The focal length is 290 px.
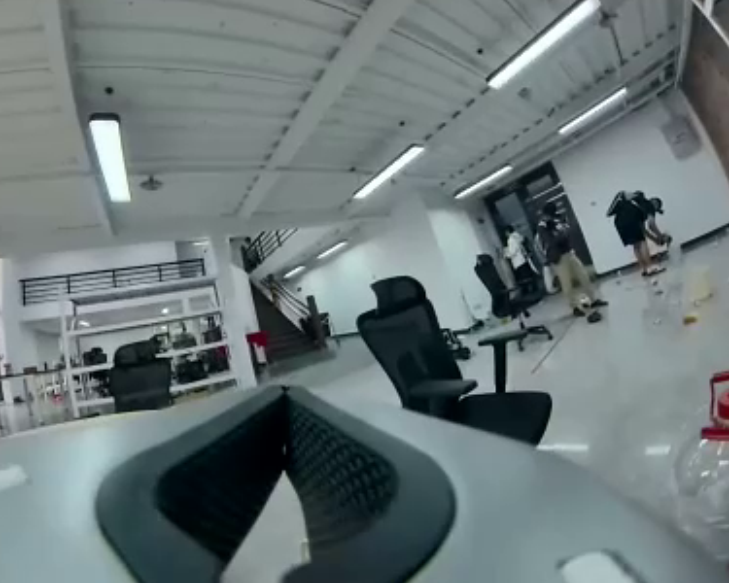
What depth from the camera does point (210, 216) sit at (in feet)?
12.699

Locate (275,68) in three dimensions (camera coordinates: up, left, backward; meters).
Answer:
(1.688, 0.607, -1.767)

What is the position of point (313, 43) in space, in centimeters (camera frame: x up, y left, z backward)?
(178.5, 27.8, -166.2)

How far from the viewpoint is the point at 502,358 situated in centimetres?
142.7

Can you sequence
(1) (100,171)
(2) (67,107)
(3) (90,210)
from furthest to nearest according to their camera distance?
(3) (90,210), (1) (100,171), (2) (67,107)

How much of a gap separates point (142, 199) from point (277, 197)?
1.931m

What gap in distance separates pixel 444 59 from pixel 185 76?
2288 mm

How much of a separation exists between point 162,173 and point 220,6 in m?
1.976

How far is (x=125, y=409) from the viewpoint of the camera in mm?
1588

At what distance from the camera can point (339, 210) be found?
5.209 meters

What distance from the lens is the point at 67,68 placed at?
0.794 meters

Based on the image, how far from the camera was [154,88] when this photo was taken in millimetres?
1431

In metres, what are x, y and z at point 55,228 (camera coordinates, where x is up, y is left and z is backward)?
(0.688, 3.939, -2.413)

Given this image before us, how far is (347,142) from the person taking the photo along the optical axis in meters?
3.238

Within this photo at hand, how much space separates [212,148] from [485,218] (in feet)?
17.687

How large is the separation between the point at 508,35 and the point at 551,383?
10.216 ft

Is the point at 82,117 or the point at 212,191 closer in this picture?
the point at 82,117

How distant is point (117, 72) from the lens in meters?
1.147

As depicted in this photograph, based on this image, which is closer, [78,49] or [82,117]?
[78,49]

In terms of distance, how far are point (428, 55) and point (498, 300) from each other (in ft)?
9.240

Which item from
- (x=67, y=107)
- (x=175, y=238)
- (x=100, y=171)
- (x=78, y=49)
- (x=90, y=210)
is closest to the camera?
(x=78, y=49)

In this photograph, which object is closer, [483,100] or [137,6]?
[137,6]

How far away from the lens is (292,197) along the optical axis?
13.951ft
